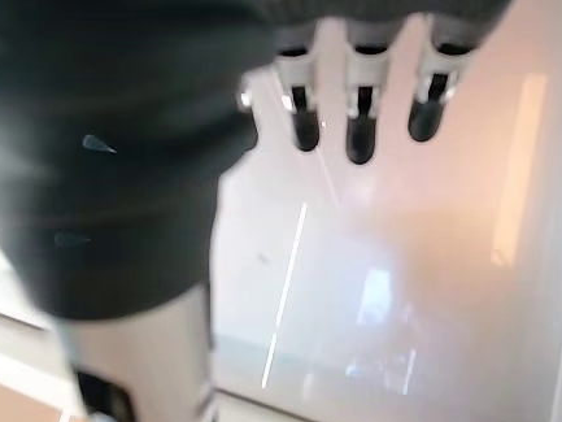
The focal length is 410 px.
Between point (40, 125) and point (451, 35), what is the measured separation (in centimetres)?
10.8

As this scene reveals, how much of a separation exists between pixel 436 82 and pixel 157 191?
4.84 inches

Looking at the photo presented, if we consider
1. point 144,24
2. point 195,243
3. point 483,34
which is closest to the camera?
point 144,24

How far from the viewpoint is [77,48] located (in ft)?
0.175

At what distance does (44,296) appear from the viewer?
0.071 metres

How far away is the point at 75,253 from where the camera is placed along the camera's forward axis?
0.222ft

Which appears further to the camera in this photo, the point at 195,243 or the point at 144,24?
the point at 195,243

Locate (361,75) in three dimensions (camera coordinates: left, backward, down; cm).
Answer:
(-3.2, -16.7, -5.3)

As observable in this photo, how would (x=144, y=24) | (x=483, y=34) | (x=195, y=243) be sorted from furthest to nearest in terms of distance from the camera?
(x=483, y=34)
(x=195, y=243)
(x=144, y=24)

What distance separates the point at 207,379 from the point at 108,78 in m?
0.067

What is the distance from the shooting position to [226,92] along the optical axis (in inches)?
2.65

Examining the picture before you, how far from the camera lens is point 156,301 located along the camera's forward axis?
7.4 centimetres

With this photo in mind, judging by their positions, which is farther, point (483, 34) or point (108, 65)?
point (483, 34)

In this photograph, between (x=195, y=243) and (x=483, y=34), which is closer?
(x=195, y=243)

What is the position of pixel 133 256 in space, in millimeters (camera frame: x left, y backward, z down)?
(25, -69, 8)

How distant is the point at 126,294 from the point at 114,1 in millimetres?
44

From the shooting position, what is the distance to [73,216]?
6.4cm

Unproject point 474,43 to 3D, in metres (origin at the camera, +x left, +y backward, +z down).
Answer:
(-0.056, -0.121, -0.048)

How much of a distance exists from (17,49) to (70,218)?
0.024 metres

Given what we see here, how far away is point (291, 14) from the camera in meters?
0.080

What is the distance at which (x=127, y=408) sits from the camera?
82 millimetres

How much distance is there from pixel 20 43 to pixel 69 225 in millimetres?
25

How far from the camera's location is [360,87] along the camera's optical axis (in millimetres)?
173
